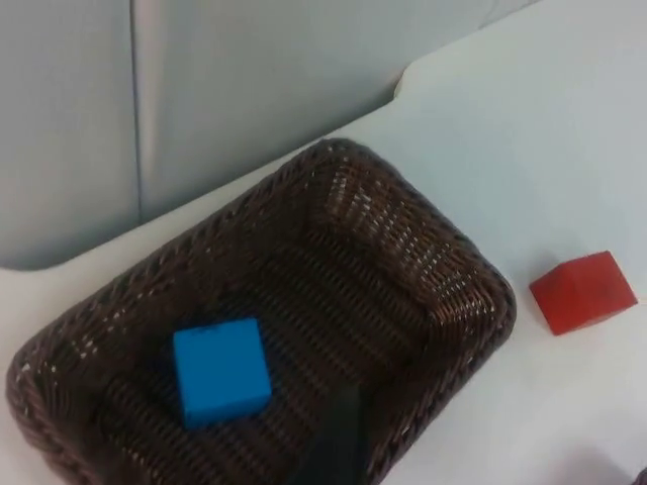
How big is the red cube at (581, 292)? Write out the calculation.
True size: about 6.6 cm
Opposite edges: (543, 312), (620, 273)
Size in the image = sqrt((620 - 543)^2 + (312 - 273)^2) = 86 px
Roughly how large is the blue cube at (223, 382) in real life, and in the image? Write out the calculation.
True size: about 5.8 cm
Opposite edges: (213, 326), (230, 417)
Size in the image = sqrt((230 - 213)^2 + (417 - 326)^2) = 93 px
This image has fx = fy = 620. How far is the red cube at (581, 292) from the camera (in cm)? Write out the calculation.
Distance from the camera = focal length * true size / size in the image = 620 * 6.6 / 86 = 47.6 cm
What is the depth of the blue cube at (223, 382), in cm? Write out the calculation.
Distance from the camera = focal length * true size / size in the image = 620 * 5.8 / 93 = 38.7 cm
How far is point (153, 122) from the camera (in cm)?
41.7
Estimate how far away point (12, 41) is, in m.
0.294
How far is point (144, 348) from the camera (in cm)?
40.7
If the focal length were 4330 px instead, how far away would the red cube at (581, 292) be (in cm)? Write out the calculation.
Distance from the camera = focal length * true size / size in the image = 4330 * 6.6 / 86 = 332.3 cm
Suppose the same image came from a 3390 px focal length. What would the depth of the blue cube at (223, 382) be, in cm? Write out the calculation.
Distance from the camera = focal length * true size / size in the image = 3390 * 5.8 / 93 = 211.4 cm
